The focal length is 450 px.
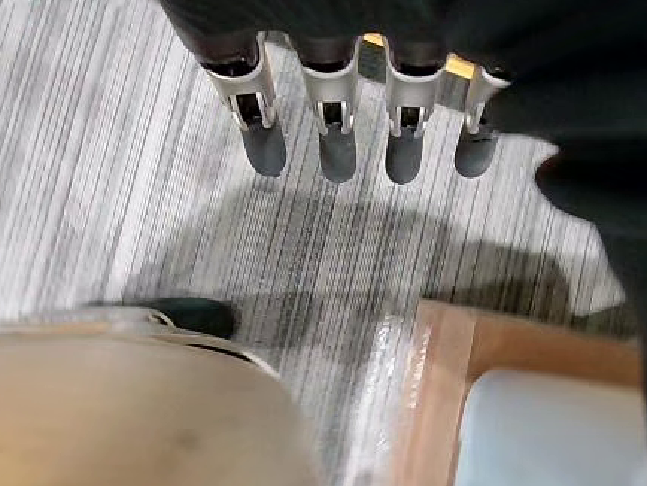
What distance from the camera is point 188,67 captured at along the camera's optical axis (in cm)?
55.5

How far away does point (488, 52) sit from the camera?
2.37 inches

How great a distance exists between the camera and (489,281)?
0.601 meters

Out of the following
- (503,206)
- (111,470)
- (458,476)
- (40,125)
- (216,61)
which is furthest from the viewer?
(503,206)

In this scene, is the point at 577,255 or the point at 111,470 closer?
the point at 111,470

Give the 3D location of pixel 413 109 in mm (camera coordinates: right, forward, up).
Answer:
(31, 149, 45)

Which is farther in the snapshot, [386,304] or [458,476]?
[386,304]

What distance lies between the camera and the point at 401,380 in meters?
0.563

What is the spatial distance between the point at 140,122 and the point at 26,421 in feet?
1.467

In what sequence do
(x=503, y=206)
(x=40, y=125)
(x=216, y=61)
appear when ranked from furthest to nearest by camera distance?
(x=503, y=206) → (x=40, y=125) → (x=216, y=61)

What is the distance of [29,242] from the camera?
0.531 metres

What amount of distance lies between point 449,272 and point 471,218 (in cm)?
8.0

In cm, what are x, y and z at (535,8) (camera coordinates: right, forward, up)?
(2.4, 5.0, 2.7)

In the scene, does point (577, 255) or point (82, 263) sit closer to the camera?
point (82, 263)

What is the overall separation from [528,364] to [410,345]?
0.624ft

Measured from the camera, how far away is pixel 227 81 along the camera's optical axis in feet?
0.411

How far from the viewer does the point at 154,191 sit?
1.798 feet

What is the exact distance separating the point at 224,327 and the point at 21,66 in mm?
365

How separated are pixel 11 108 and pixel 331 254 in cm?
39.0

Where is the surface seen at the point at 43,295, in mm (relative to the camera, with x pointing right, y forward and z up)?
(-308, 531, -59)

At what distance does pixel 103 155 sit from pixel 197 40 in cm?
50.1

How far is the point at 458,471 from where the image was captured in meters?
0.394

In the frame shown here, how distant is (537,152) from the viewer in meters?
0.616
